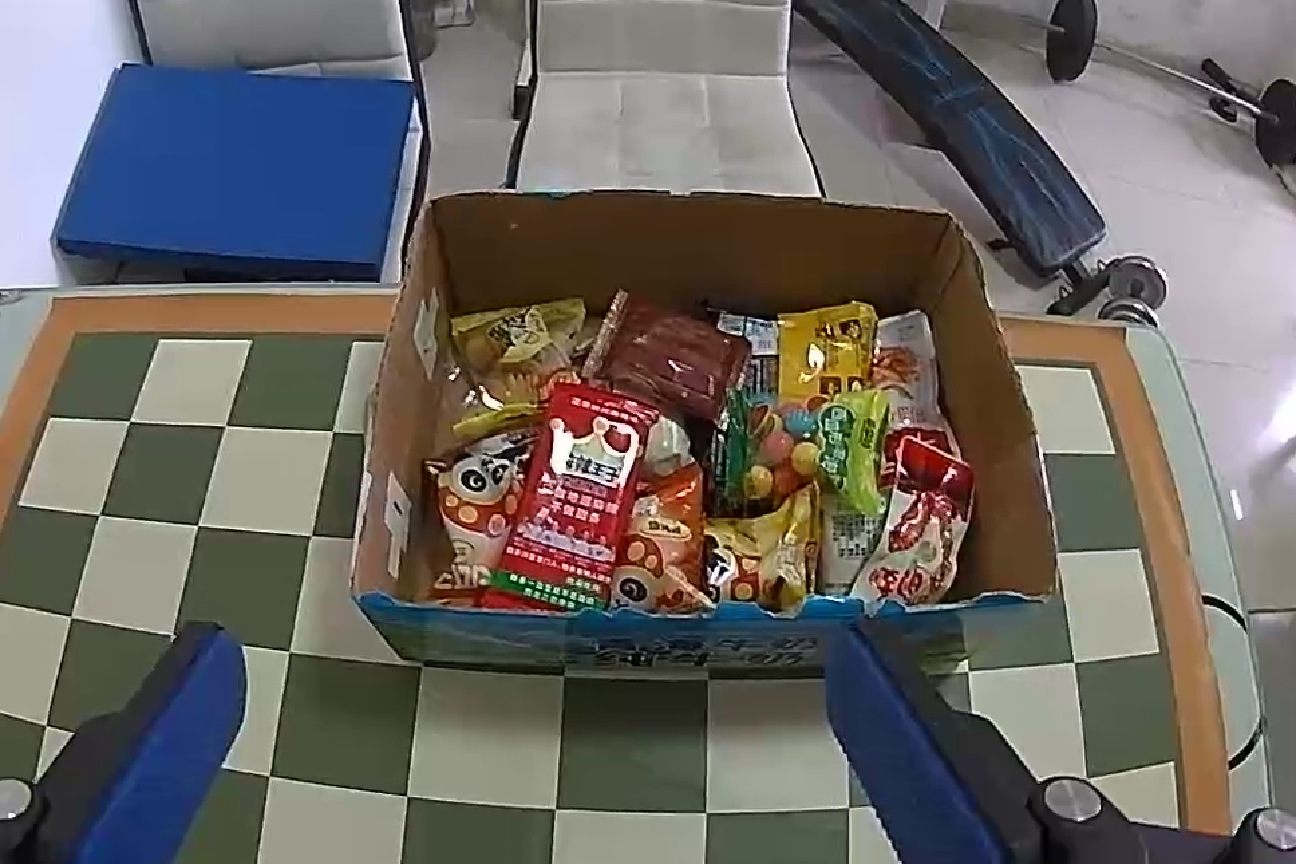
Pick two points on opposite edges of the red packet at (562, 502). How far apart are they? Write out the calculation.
Actual size ≈ 5.7 cm
Opposite edges: (524, 491), (628, 521)
Apparent size = sqrt((628 - 524)^2 + (521 - 491)^2) = 108 px
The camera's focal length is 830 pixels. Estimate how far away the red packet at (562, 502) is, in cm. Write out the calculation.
Depth = focal length * actual size / apparent size = 830 * 5.7 / 108 = 43.8 cm
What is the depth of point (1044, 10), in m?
2.152
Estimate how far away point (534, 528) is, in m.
0.425
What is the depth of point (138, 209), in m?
0.936
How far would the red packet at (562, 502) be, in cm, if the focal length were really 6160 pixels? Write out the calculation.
Depth = focal length * actual size / apparent size = 6160 * 5.7 / 108 = 325.1 cm
